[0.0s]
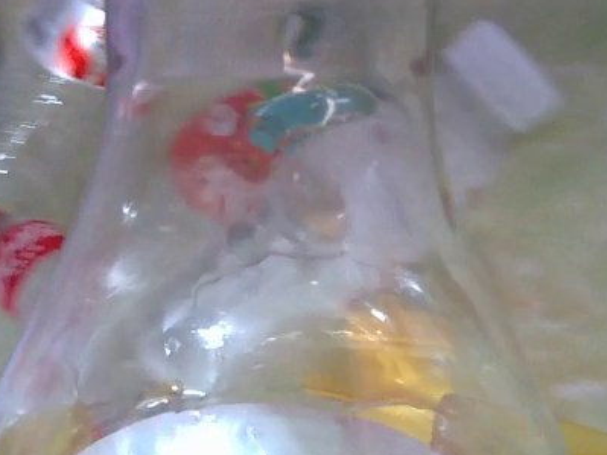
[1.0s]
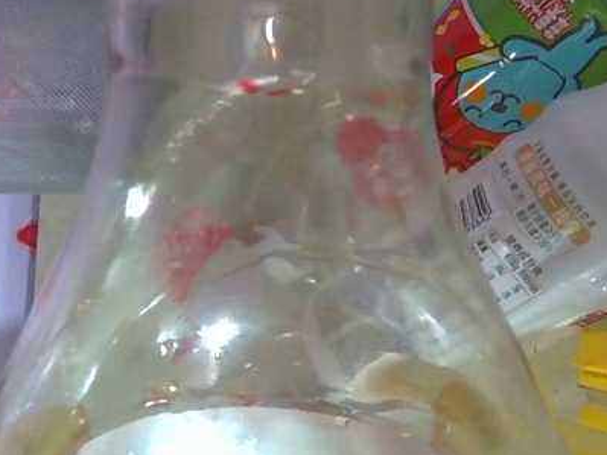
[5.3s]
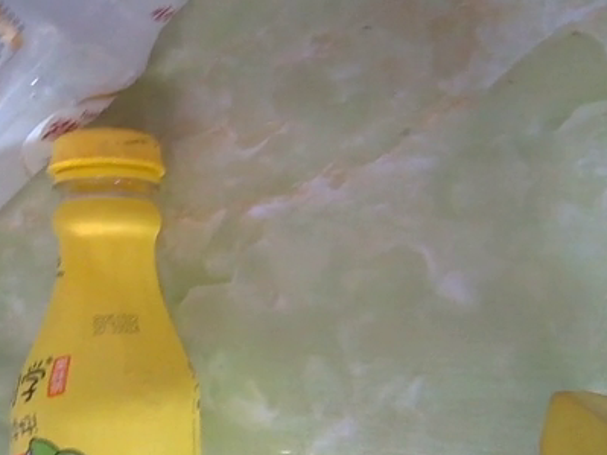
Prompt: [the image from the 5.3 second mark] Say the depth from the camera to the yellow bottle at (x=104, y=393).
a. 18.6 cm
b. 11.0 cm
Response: a. 18.6 cm

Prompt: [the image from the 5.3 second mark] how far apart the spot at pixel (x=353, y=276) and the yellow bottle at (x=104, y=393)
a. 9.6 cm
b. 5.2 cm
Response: a. 9.6 cm

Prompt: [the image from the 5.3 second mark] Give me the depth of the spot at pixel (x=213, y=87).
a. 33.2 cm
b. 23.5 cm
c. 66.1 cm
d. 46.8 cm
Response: b. 23.5 cm

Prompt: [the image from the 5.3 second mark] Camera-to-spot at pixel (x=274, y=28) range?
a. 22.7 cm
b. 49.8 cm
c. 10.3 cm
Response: a. 22.7 cm

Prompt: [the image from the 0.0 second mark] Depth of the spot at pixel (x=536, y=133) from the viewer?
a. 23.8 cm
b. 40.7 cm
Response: a. 23.8 cm

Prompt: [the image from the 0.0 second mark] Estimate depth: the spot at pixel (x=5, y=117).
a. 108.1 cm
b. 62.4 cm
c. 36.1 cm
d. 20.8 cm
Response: c. 36.1 cm

